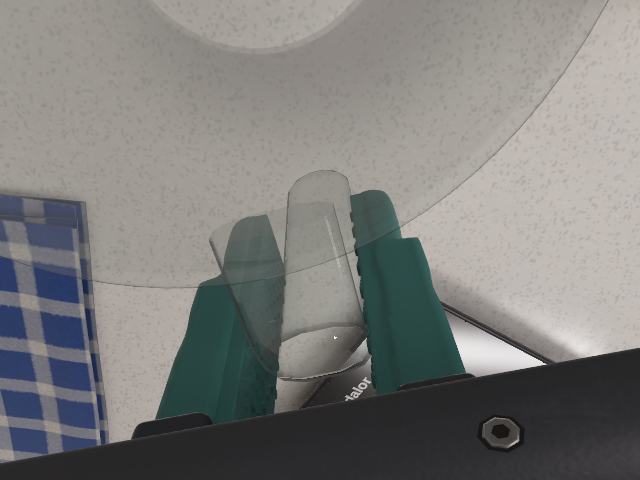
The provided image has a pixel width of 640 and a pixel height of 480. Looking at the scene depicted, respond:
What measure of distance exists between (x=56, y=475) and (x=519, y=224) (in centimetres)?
26.4

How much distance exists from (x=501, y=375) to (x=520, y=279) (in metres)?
0.26

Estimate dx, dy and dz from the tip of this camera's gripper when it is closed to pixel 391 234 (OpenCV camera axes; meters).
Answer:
(0.017, 0.000, -0.029)

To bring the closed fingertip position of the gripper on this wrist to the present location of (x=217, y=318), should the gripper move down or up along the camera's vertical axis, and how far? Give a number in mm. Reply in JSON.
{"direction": "down", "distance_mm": 18}

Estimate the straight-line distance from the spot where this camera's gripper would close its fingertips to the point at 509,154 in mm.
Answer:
155

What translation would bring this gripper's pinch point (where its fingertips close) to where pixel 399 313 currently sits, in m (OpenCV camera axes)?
(0.015, 0.015, -0.056)

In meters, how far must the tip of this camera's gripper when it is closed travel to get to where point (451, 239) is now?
0.16

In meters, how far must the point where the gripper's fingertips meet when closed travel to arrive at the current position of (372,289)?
0.05

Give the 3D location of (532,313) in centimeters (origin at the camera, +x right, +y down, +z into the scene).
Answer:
(12.6, 4.3, 31.7)

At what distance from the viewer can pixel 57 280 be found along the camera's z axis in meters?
0.29

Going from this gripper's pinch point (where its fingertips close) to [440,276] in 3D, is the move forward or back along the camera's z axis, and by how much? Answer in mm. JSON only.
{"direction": "forward", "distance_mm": 151}

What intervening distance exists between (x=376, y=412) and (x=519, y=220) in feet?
0.81

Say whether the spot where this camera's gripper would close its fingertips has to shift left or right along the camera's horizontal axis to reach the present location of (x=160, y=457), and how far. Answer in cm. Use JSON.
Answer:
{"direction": "left", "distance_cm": 1.8}

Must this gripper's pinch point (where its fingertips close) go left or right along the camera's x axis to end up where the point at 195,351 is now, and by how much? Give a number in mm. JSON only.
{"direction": "left", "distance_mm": 23}

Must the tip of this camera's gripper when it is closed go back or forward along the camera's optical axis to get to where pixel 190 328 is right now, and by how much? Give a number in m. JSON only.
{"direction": "back", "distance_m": 0.043}

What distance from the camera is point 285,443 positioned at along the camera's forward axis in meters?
0.06

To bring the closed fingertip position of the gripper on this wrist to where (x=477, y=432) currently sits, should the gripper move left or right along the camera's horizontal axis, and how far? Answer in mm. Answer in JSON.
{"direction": "right", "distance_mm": 18}

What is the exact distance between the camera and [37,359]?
0.33 metres

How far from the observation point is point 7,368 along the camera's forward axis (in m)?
0.33

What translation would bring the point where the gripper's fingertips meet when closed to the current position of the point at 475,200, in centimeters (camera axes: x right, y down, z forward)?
(8.2, -1.9, 12.7)
